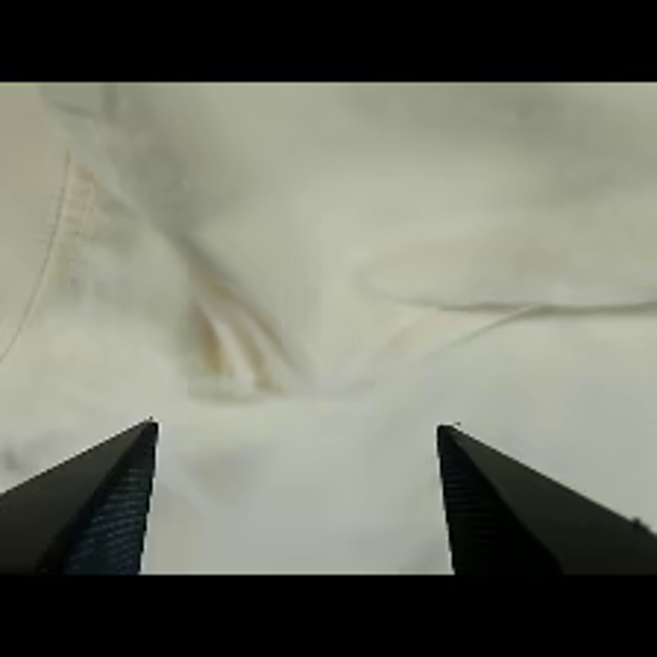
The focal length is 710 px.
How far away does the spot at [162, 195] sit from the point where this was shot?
7.2 inches
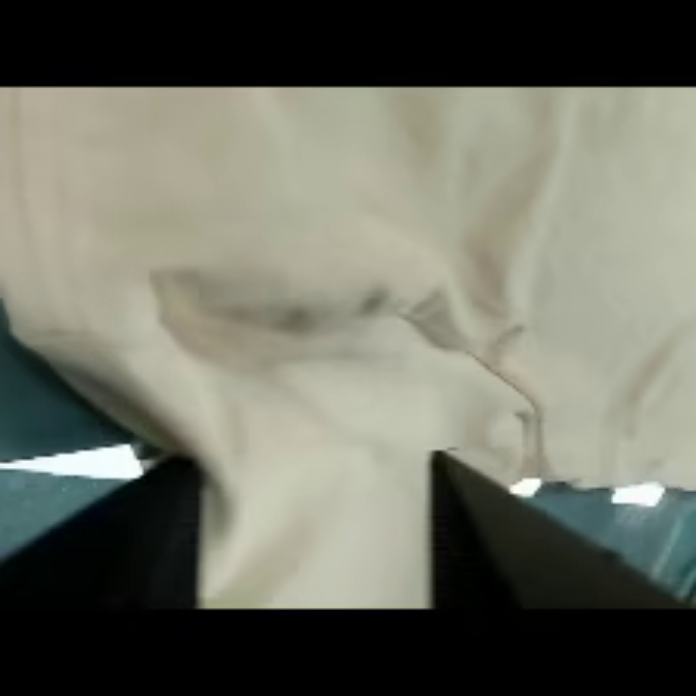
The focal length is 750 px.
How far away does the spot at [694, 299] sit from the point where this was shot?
11.6 inches
